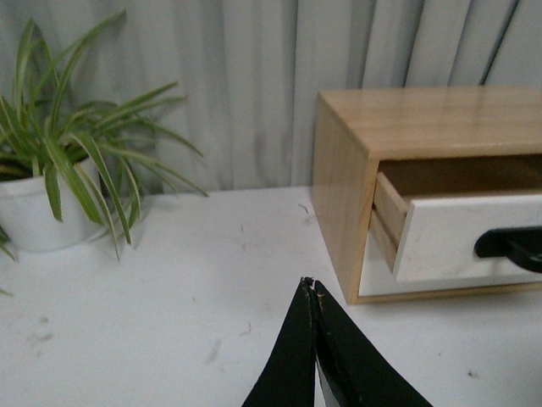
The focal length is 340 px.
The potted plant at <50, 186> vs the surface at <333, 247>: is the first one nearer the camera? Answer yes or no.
Yes
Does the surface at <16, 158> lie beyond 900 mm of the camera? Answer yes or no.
No
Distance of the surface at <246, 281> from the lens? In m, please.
Somewhere near 0.455 m.
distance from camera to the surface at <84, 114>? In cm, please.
The camera is 50.9 cm from the surface at <84, 114>.
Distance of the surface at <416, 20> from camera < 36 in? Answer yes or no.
Yes
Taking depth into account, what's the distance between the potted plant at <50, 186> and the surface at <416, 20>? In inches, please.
That's roughly 22.0 in.
